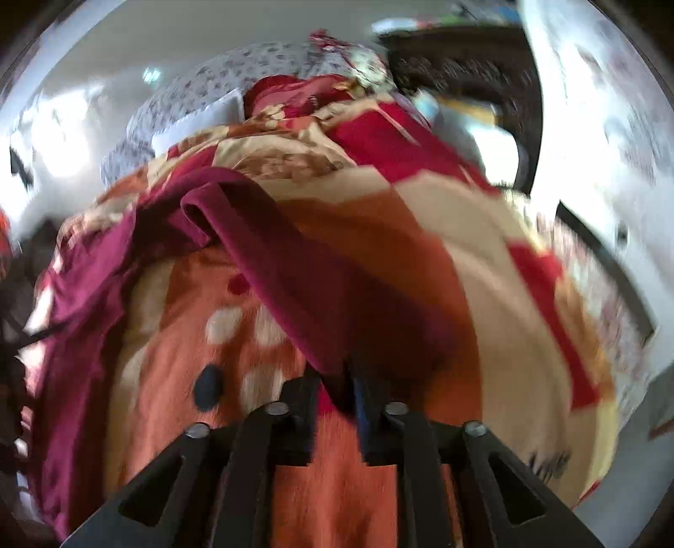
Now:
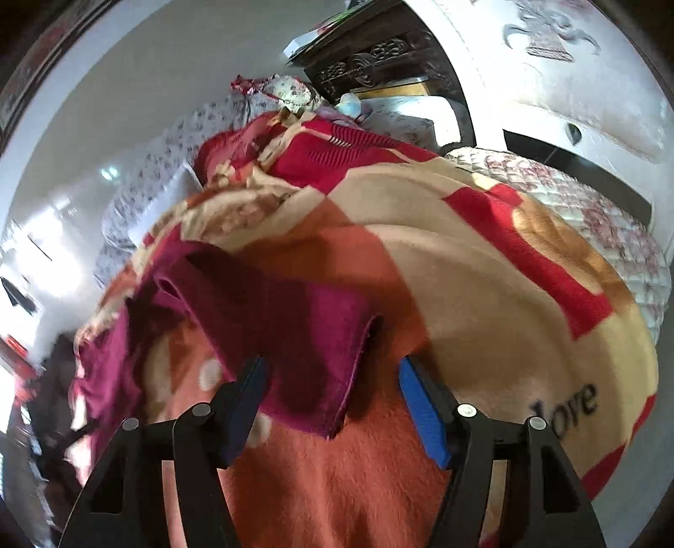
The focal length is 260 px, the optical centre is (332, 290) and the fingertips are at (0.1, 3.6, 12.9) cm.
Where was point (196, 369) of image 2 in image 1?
[203, 312]
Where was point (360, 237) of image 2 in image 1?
[429, 246]
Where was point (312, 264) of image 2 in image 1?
[367, 251]
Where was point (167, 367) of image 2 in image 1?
[162, 297]
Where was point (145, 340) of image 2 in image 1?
[144, 258]
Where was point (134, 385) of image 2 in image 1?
[119, 304]
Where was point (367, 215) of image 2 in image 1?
[437, 226]
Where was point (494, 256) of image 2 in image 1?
[538, 321]
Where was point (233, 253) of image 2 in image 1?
[277, 203]
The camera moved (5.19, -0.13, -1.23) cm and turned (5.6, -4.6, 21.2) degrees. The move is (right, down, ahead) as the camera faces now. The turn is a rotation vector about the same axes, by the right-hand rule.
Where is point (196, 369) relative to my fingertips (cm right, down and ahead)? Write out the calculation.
Same point in image 1: (203, 312)
Lens distortion: too large to triangulate
Depth ≈ 21.4 cm
Right of the camera ≈ -12.9 cm
Down from the camera ≈ 7.5 cm
From the fingertips = (right, down, depth) - fingertips = (-12.9, 7.5, 21.4) - (0.1, 3.6, 12.9) = (-13.0, 3.9, 8.5) cm
Between the fingers? no
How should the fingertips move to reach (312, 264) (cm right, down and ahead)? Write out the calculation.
Same point in image 1: (367, 251)
Lens distortion: small
Corrected for the turn = (367, 251) rotated by (-5.6, 4.6, -21.2) degrees = (376, 262)
Shift in x = 376 - 312 = 64 px
Pixels from centre = 376 - 332 = 44 px
Depth = (focal length · move right - pixels from centre · move ahead) / shift = (260 · 5.19 - 44 · (-1.23)) / 64 = (1349.4 - (-54.12)) / 64 = 1403.52 / 64 = 21.9 cm
Right of the camera = (x - centre x) · depth / focal length = (312 - 332) · 21.9 / 260 = -1.7 cm
Down from the camera = (y - centre y) · depth / focal length = (264 - 290) · 21.9 / 260 = -2.2 cm
From the fingertips = (right, down, depth) - fingertips = (-1.7, -2.2, 21.9) - (0.1, 3.6, 12.9) = (-1.8, -5.8, 9.0) cm
Between the fingers? no
